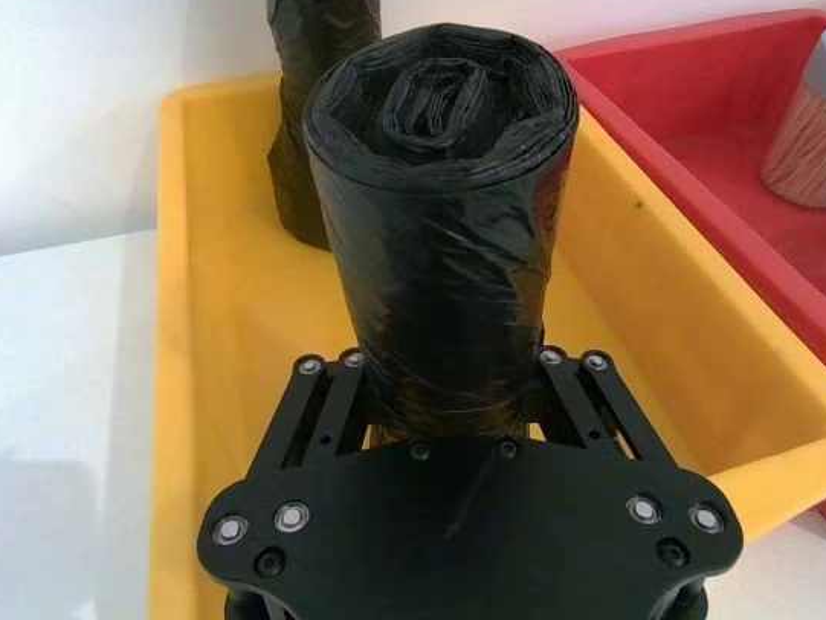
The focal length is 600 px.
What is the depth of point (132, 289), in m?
0.281
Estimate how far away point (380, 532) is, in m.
0.098
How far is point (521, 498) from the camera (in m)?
0.103
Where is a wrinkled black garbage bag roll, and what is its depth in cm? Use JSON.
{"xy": [448, 191], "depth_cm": 8.7}
